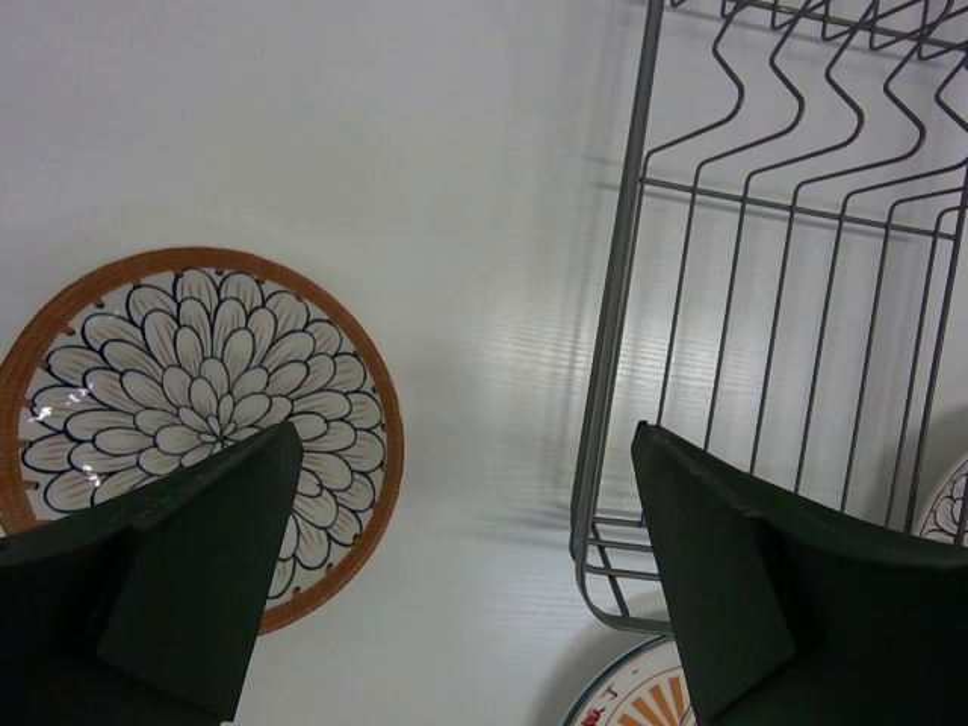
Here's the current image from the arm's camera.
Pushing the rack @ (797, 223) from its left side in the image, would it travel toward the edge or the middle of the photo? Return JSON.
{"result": "the edge"}
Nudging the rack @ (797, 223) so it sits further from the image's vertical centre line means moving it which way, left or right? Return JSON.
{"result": "right"}
